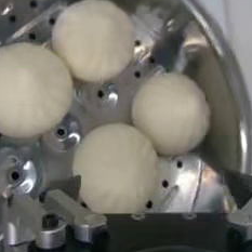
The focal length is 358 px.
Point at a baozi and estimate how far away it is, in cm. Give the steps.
Position in the image: (23, 88)
Edges: (23, 42), (23, 138)
Apparent span = 138 − 42 = 96 px
Physical span ≈ 7.3 cm
Distance = focal length × physical span ÷ apparent span = 358 × 7.3 ÷ 96 = 27.2 cm
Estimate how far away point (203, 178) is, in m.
0.329
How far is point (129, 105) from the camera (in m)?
0.338
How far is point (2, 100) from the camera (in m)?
0.255
